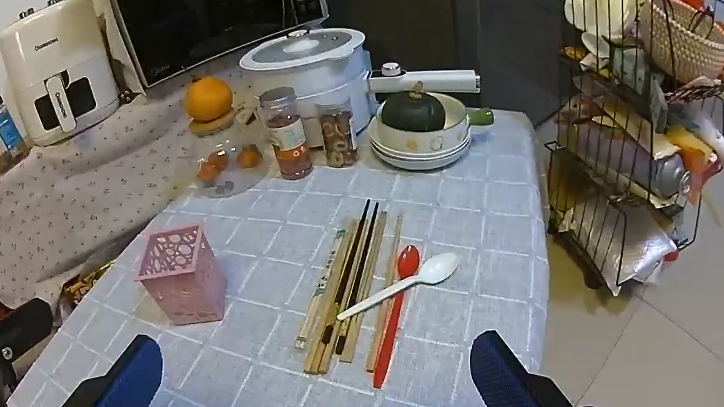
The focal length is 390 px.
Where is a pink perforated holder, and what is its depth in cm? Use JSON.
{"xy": [183, 276], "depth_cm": 38.9}
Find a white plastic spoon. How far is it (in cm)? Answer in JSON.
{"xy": [402, 285], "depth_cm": 42.4}
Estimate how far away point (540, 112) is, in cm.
103.0
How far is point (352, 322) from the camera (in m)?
0.411
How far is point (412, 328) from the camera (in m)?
0.395
